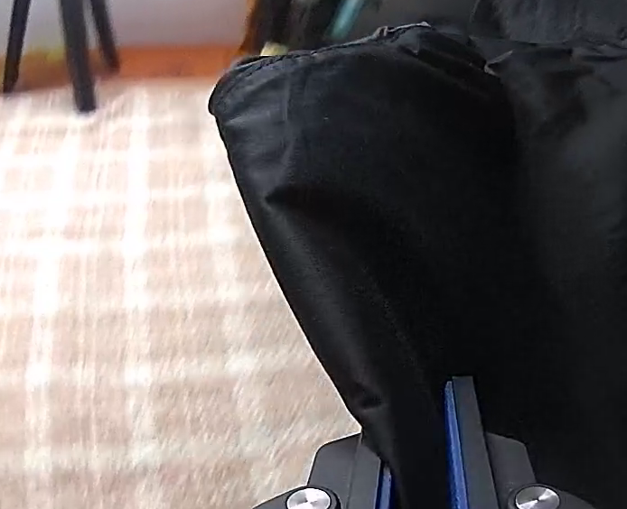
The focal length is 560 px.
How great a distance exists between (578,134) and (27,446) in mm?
225

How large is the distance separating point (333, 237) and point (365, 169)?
2.0cm

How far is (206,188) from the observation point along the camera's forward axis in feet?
0.99

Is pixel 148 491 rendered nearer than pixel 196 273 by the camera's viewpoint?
Yes

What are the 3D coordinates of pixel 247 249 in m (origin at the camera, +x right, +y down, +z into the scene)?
(-0.033, -0.002, 0.273)

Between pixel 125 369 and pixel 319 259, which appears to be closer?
pixel 319 259

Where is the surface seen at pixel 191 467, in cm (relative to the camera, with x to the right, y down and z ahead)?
(-4.7, 7.7, 19.1)

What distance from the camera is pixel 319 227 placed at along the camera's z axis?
11.7 centimetres

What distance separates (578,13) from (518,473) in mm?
402

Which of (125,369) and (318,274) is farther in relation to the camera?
(125,369)

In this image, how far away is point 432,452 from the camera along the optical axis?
10.0 centimetres

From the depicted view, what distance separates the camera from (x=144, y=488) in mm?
182

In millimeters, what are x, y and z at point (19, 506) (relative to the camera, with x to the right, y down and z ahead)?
(-112, 89, 167)

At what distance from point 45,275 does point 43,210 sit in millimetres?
47

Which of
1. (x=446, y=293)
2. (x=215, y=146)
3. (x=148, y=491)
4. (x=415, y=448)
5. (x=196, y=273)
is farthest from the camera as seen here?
(x=215, y=146)

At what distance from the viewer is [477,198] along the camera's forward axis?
14.1cm

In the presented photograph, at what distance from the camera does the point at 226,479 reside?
0.19m

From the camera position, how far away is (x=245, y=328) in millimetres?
239

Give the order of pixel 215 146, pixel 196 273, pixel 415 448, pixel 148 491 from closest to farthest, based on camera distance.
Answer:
pixel 415 448 < pixel 148 491 < pixel 196 273 < pixel 215 146

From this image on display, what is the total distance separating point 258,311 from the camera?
24.7cm

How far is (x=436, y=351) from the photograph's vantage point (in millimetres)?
118

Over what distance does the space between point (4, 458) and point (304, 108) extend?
0.17 m

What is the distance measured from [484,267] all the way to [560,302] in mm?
26
